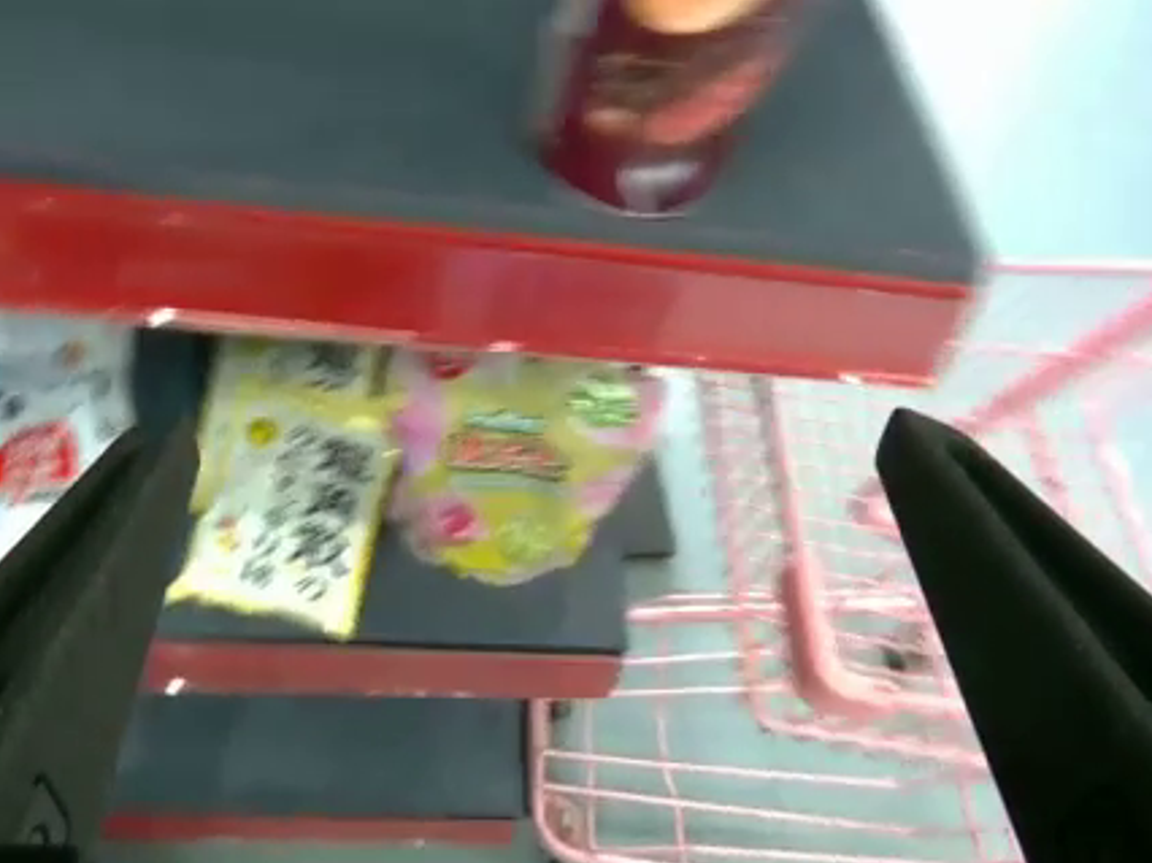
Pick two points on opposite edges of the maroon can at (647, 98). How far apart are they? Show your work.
True size ≈ 6.4 cm
Edge pixels: (542, 98), (758, 98)
Size in the image = 758 − 542 = 216 px
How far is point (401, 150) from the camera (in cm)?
28.8
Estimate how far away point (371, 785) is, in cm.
97.4
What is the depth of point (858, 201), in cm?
30.9
